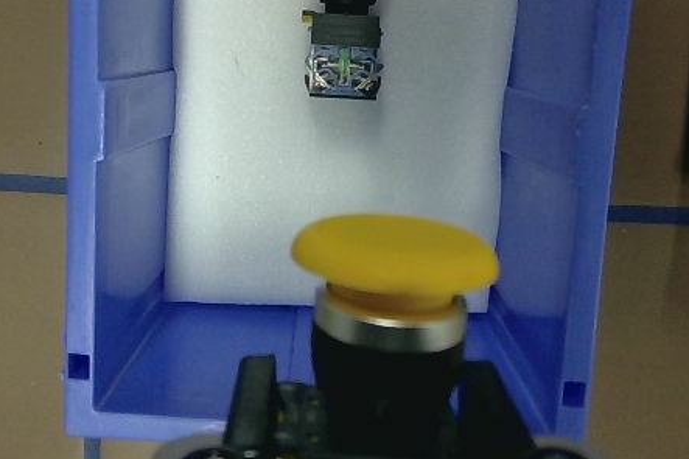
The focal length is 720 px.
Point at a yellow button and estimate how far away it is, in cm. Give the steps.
Location: (408, 255)
Endpoints: (293, 244), (498, 266)
Span in pixels = √((498 - 293)² + (266 - 244)²) = 206 px
Real span ≈ 4.2 cm
Distance from the camera = focal length · real span / span in pixels = 720 · 4.2 / 206 = 14.7 cm
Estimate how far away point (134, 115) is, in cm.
30.5
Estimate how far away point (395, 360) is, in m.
0.135
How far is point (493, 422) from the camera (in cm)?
12.9
